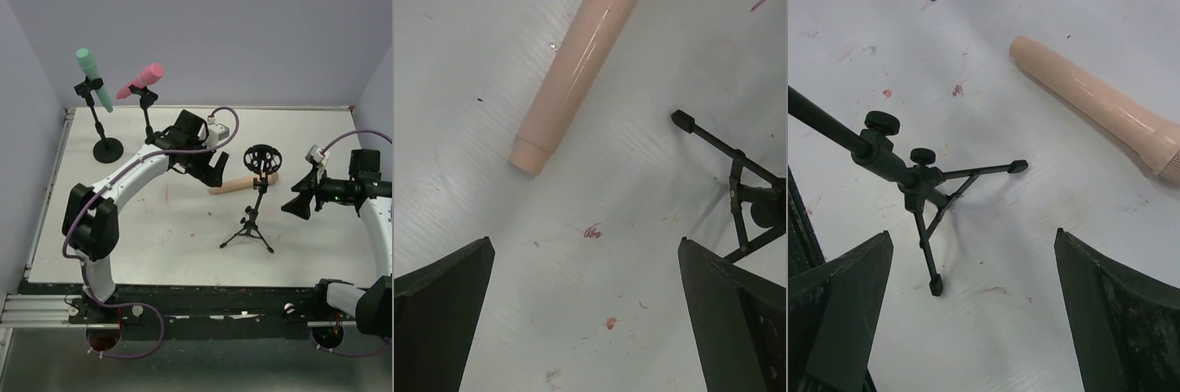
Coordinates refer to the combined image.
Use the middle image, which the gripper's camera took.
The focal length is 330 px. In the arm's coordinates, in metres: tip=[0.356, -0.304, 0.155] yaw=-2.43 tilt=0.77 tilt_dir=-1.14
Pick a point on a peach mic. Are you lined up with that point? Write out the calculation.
Peach mic: pixel (572, 79)
Going straight down, the gripper lands at: (549, 207)
Gap right in the image: about 0.015 m
Gap up in the image: about 0.097 m
Image right, in the arm's axes = (cos(yaw), sin(yaw)) = (cos(-2.43), sin(-2.43)) = (-0.757, -0.653)
Image up, in the arm's axes = (-sin(yaw), cos(yaw)) = (0.653, -0.757)
Move = gap right * image right + gap up * image up = 0.015 * (-0.757, -0.653) + 0.097 * (0.653, -0.757) = (0.052, -0.083) m
New position = tip + move = (0.356, -0.304) + (0.052, -0.083) = (0.408, -0.387) m
Distance to move = sqrt(0.052^2 + (-0.083)^2) = 0.098 m
Lined up (within 0.02 m)? 0.098 >= 0.02, so no
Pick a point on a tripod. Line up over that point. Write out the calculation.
Tripod: pixel (766, 199)
Going straight down, the gripper lands at: (549, 207)
Gap right in the image: about 0.150 m
Gap up in the image: about 0.010 m
Image right, in the arm's axes = (cos(yaw), sin(yaw)) = (cos(-2.43), sin(-2.43)) = (-0.757, -0.653)
Image up, in the arm's axes = (-sin(yaw), cos(yaw)) = (0.653, -0.757)
Move = gap right * image right + gap up * image up = 0.150 * (-0.757, -0.653) + 0.010 * (0.653, -0.757) = (-0.107, -0.106) m
New position = tip + move = (0.356, -0.304) + (-0.107, -0.106) = (0.249, -0.410) m
Distance to move = sqrt((-0.107)^2 + (-0.106)^2) = 0.151 m
Already lined up (within 0.02 m)? 0.151 >= 0.02, so no
